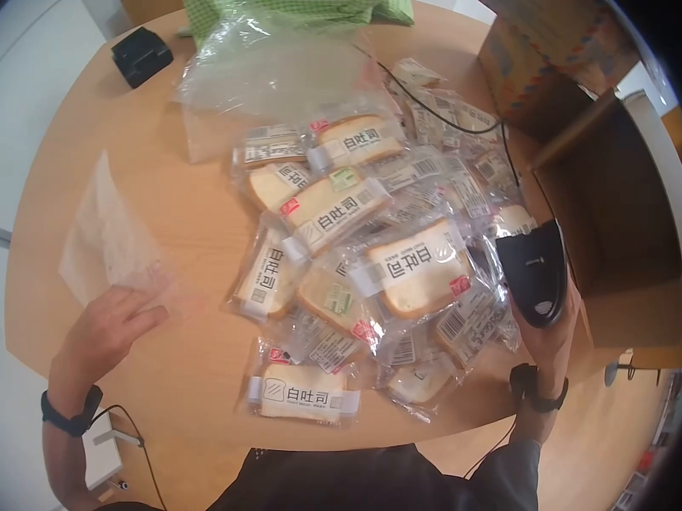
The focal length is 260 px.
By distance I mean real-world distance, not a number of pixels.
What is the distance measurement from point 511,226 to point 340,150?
0.264 meters

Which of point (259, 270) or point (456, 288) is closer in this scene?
point (456, 288)

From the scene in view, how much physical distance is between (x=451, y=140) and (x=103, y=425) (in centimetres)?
190.8

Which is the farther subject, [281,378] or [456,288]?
[281,378]

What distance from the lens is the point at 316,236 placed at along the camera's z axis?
0.977ft

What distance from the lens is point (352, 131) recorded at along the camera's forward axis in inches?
13.11

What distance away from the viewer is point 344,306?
0.900 feet

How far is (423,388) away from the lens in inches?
11.98

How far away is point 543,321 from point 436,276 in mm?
124

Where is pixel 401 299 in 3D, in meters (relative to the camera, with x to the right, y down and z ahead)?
(0.060, 0.042, 0.248)

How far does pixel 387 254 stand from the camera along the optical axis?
0.855 feet

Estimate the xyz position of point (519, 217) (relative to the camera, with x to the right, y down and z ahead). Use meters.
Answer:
(0.271, -0.058, 0.325)

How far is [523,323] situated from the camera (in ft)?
0.717

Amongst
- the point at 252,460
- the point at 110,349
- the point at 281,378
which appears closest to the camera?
the point at 110,349

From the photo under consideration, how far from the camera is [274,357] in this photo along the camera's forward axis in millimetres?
297

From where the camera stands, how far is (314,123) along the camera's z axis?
33.3 centimetres

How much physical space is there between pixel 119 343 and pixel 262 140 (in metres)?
0.330

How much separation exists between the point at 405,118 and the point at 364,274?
0.956ft

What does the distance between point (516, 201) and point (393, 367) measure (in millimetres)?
305

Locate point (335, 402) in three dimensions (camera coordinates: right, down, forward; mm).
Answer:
(-3, 181, 288)

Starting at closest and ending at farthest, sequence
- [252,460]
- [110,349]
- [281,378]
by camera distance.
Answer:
[110,349] < [281,378] < [252,460]

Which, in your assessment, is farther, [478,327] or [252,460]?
[252,460]

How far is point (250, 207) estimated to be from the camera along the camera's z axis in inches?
13.41
